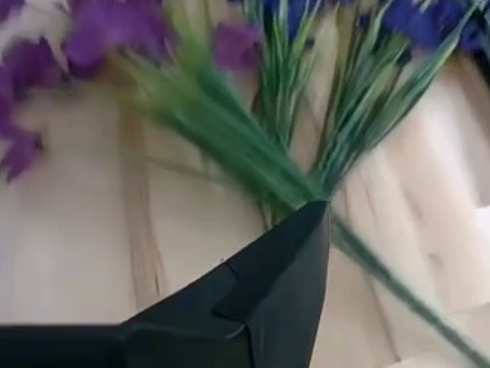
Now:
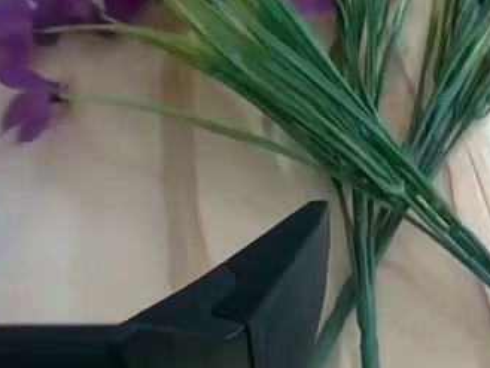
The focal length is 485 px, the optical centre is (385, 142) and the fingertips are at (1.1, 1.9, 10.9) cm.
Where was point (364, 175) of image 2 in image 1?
[278, 197]
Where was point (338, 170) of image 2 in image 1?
[260, 195]
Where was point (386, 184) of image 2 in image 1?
[294, 203]
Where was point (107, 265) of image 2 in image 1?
[83, 279]
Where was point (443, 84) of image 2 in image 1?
[340, 122]
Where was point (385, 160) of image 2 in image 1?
[293, 185]
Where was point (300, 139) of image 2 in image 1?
[229, 172]
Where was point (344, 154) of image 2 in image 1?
[263, 182]
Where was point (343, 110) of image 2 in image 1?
[262, 149]
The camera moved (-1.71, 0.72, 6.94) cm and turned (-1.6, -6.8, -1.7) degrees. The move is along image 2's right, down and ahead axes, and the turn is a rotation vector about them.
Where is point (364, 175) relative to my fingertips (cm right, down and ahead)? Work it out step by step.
In image 1: (278, 197)
Lens distortion: small
Corrected for the turn = (278, 197) rotated by (1.6, 6.8, 1.7) degrees = (336, 180)
Parallax in x = 336 − 364 = -28 px
Pixels from centre = 336 − 385 = -49 px
Depth = (focal length × move right − pixels from centre × move ahead) ÷ parallax = (485 × (-1.71) − (-49) × 6.94) ÷ (-28) = (-829.35 − (-340.06)) ÷ (-28) = -489.29 ÷ (-28) = 17.5 cm
Right of the camera = (x − centre x) × depth ÷ focal length = (364 − 385) × 17.5 ÷ 485 = -0.8 cm
Down from the camera = (y − centre y) × depth ÷ focal length = (175 − 142) × 17.5 ÷ 485 = 1.2 cm
Offset = (right, down, depth) − fingertips = (-0.8, 1.2, 17.5) − (1.1, 1.9, 10.9) = (-1.9, -0.7, 6.6) cm
Between the fingers? no
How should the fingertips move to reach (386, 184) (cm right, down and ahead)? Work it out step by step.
In image 1: (294, 203)
Lens distortion: small
Corrected for the turn = (294, 203) rotated by (1.6, 6.8, 1.7) degrees = (351, 187)
Parallax in x = 351 − 386 = -35 px
Pixels from centre = 351 − 385 = -34 px
Depth = (focal length × move right − pixels from centre × move ahead) ÷ parallax = (485 × (-1.71) − (-34) × 6.94) ÷ (-35) = (-829.35 − (-235.96)) ÷ (-35) = -593.39 ÷ (-35) = 17.0 cm
Right of the camera = (x − centre x) × depth ÷ focal length = (386 − 385) × 17.0 ÷ 485 = 0.0 cm
Down from the camera = (y − centre y) × depth ÷ focal length = (184 − 142) × 17.0 ÷ 485 = 1.5 cm
Offset = (right, down, depth) − fingertips = (0.0, 1.5, 17.0) − (1.1, 1.9, 10.9) = (-1.1, -0.4, 6.1) cm
Between the fingers? no
